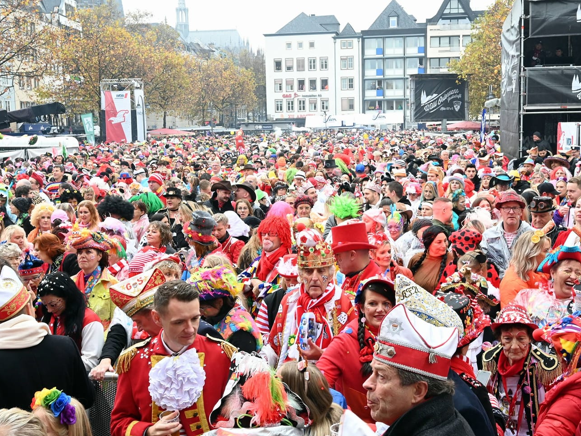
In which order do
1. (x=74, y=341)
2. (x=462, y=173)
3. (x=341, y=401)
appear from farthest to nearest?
(x=462, y=173)
(x=74, y=341)
(x=341, y=401)

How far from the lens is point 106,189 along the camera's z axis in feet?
46.4

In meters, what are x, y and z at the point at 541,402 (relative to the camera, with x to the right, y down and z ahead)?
(1.28, 0.94, 3.71)

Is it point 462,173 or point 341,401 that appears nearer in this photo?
point 341,401

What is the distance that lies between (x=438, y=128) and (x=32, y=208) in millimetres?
58407

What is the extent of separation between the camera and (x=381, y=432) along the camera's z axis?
8.43 feet

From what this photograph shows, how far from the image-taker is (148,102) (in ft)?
220

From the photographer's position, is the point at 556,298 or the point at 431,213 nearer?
the point at 556,298

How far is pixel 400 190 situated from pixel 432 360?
8049 mm

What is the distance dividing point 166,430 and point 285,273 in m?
2.30

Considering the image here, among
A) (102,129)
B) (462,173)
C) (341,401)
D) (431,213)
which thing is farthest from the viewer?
(102,129)

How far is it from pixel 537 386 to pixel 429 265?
2.57 m

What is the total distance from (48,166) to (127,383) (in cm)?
1918

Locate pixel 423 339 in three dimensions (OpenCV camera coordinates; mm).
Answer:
(448, 411, 2476)

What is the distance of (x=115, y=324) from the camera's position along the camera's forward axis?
501 centimetres

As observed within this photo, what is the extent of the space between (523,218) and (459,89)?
5802 cm

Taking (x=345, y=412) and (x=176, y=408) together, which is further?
(x=176, y=408)

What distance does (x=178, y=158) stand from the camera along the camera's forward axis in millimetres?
26590

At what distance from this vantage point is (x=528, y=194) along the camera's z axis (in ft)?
32.1

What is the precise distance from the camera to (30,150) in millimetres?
28853

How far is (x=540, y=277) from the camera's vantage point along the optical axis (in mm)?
5939

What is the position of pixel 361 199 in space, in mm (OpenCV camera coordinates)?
(1060, -283, 11001)

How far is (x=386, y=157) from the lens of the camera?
25.0 metres
